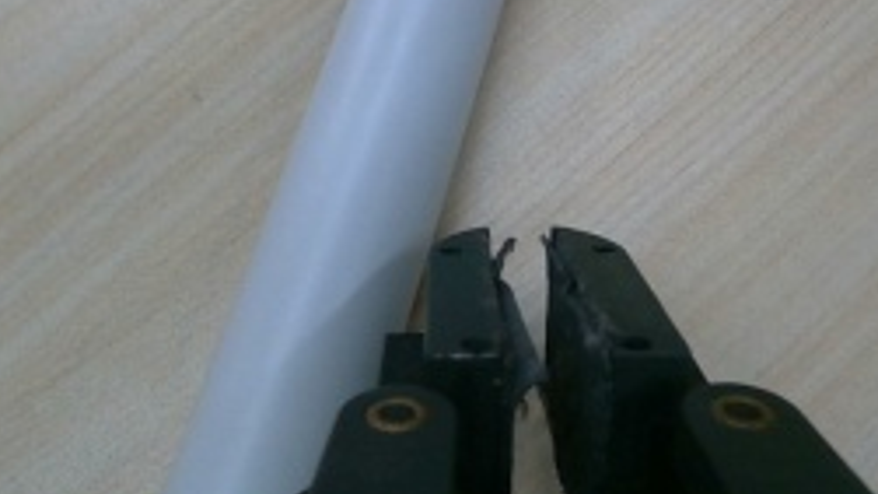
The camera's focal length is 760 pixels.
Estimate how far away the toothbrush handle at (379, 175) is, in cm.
12.1
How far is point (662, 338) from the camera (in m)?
0.076
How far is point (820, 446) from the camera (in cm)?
6.3
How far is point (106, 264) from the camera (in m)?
0.130
